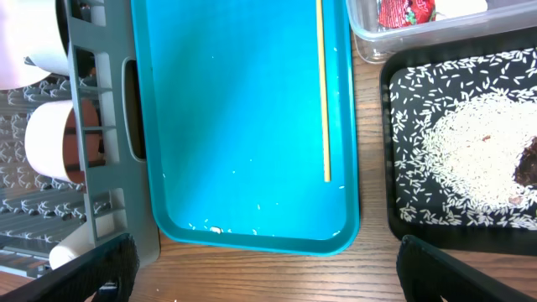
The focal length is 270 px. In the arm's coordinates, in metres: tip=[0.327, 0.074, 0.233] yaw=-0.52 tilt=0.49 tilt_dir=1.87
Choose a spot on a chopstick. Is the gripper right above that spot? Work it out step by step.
Chopstick: pixel (327, 167)
Where the gripper would land: (341, 161)
Gap right in the picture ≈ -0.017 m
Gap up in the picture ≈ -0.007 m
Picture right, in the arm's axes = (cos(yaw), sin(yaw)) = (cos(-0.52), sin(-0.52)) = (0.868, -0.497)
Picture up, in the arm's axes = (-sin(yaw), cos(yaw)) = (0.497, 0.868)
Move = gap right * picture right + gap up * picture up = -0.017 * (0.868, -0.497) + (-0.007) * (0.497, 0.868) = (-0.018, 0.002) m
Goal = tip + move = (0.327, 0.074) + (-0.018, 0.002) = (0.309, 0.076) m
Length of the move = sqrt((-0.018)^2 + 0.002^2) = 0.018 m
Lined up (within 0.02 m)? 0.018 < 0.02, so yes
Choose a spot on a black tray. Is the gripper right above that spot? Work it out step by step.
Black tray: pixel (491, 239)
Where the gripper would land: (341, 161)
Gap right in the picture ≈ 0.144 m
Gap up in the picture ≈ -0.067 m
Picture right, in the arm's axes = (cos(yaw), sin(yaw)) = (cos(-0.52), sin(-0.52)) = (0.868, -0.497)
Picture up, in the arm's axes = (-sin(yaw), cos(yaw)) = (0.497, 0.868)
Move = gap right * picture right + gap up * picture up = 0.144 * (0.868, -0.497) + (-0.067) * (0.497, 0.868) = (0.092, -0.130) m
Goal = tip + move = (0.327, 0.074) + (0.092, -0.130) = (0.419, -0.056) m
Length of the move = sqrt(0.092^2 + (-0.130)^2) = 0.159 m
Lined up (within 0.02 m)? 0.159 >= 0.02, so no
